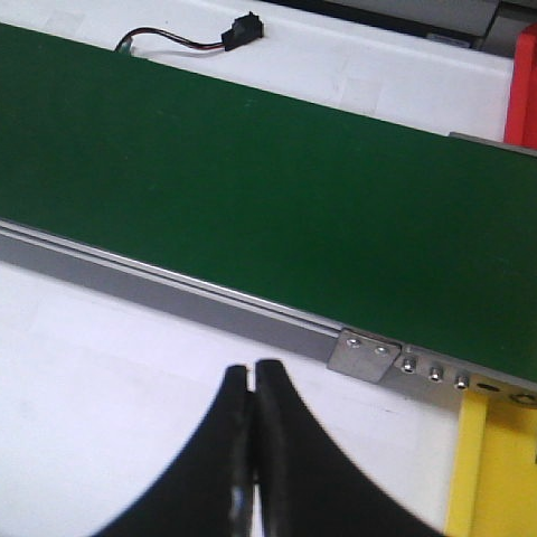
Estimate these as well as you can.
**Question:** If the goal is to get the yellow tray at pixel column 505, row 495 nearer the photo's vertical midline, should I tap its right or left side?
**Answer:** right

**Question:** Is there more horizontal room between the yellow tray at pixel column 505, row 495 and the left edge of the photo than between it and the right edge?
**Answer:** yes

